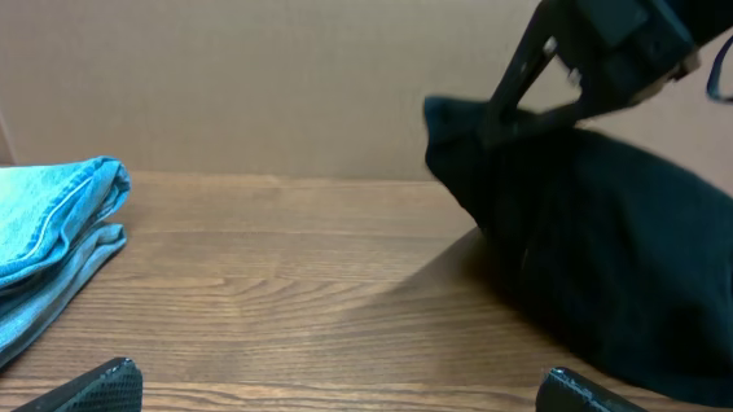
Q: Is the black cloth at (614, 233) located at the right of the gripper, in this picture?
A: yes
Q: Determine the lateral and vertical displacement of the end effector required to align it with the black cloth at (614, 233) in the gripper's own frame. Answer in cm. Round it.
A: You'd move 19 centimetres right and 5 centimetres down.
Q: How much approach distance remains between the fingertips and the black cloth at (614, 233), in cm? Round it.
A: Looks like 19 centimetres.
